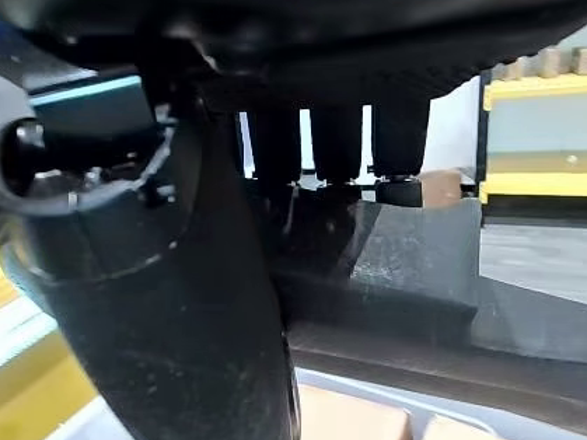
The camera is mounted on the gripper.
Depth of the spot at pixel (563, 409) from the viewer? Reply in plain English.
The spot at pixel (563, 409) has a depth from the camera of 8.8 centimeters.
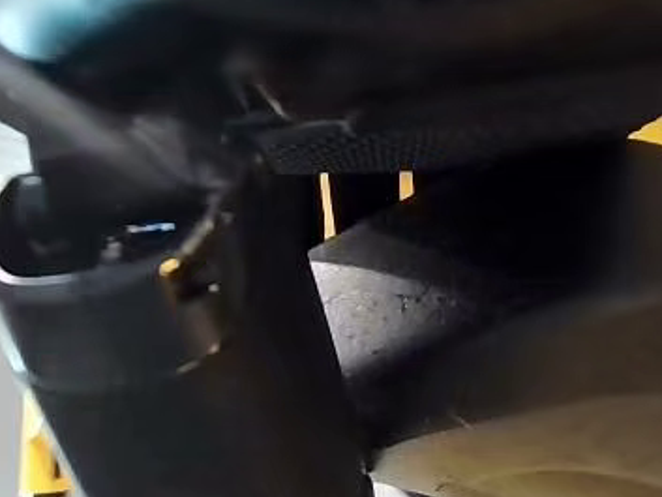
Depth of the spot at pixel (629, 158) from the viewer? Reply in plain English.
The spot at pixel (629, 158) has a depth from the camera of 8.2 centimeters.
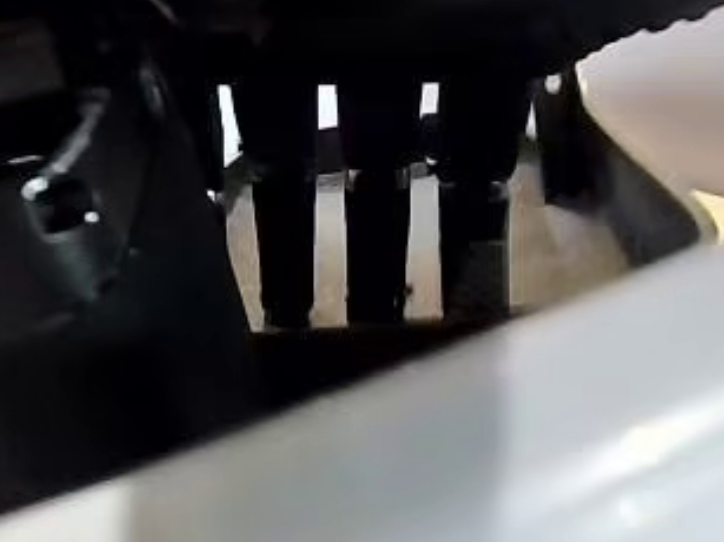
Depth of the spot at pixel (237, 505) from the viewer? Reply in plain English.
The spot at pixel (237, 505) has a depth from the camera of 6.9 centimeters.
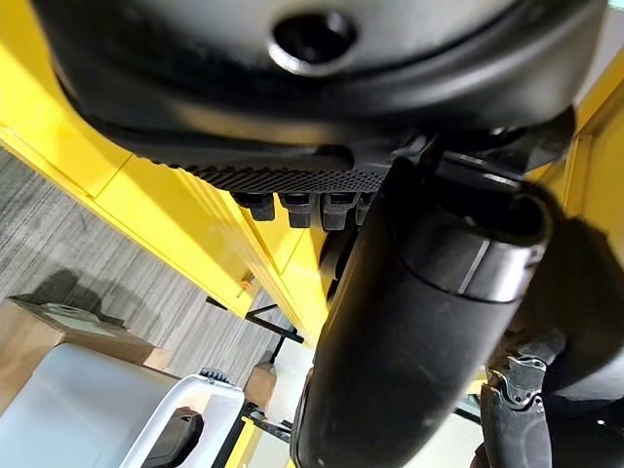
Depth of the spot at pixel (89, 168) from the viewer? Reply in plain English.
The spot at pixel (89, 168) has a depth from the camera of 57.9 centimeters.
